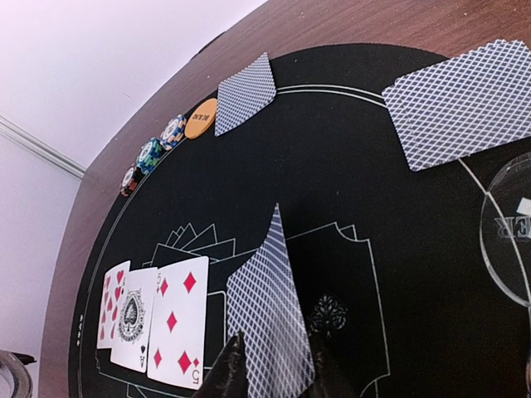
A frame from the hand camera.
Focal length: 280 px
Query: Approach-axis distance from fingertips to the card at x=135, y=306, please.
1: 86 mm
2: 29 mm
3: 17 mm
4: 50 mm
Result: 1
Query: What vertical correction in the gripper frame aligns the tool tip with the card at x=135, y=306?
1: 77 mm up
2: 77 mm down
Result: 2
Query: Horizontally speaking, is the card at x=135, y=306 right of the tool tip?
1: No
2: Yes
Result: 1
